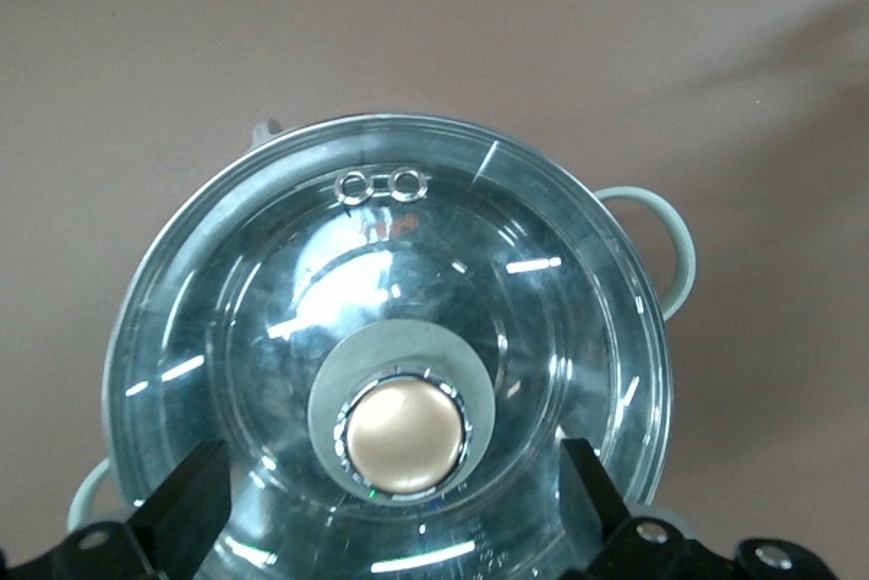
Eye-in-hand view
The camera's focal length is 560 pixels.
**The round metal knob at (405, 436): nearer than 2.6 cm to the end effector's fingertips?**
yes

